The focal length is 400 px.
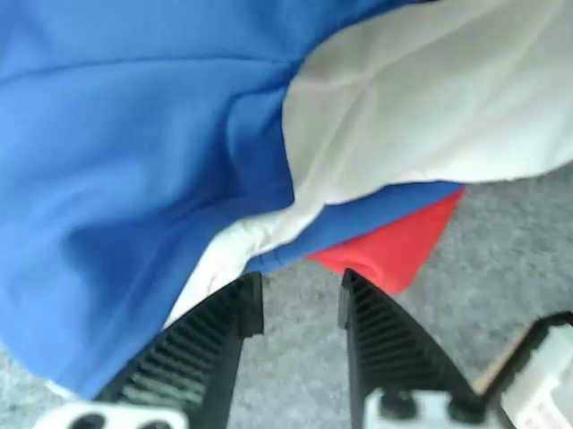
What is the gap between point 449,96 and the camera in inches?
4.76

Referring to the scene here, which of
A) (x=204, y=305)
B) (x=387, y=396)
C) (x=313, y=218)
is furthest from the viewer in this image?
(x=313, y=218)

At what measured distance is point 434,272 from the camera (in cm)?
18.9

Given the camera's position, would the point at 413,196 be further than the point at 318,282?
No

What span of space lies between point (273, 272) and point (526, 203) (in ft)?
0.378

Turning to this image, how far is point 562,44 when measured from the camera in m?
0.123

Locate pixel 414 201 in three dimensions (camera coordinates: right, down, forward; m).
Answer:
(0.048, -0.005, 0.150)

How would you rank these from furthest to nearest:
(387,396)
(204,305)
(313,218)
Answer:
(313,218) > (204,305) > (387,396)

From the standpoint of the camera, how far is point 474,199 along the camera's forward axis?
6.89 inches

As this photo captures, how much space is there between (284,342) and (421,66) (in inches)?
5.68

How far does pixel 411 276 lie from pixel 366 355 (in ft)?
0.274

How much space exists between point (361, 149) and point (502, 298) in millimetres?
118

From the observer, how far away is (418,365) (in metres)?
0.087

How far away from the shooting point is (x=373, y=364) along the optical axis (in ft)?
0.293

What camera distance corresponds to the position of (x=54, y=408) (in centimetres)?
22.1

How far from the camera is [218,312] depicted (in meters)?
0.109

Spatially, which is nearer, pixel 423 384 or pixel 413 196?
pixel 423 384

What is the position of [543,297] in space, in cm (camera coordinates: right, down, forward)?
(12.2, 3.9, 19.2)

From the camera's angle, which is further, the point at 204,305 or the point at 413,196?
the point at 413,196

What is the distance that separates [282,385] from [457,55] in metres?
0.176

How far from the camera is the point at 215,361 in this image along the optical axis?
0.299 feet

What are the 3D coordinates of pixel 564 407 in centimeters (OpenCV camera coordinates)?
(13.7, 9.4, 19.6)

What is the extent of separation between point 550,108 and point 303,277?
11.6cm
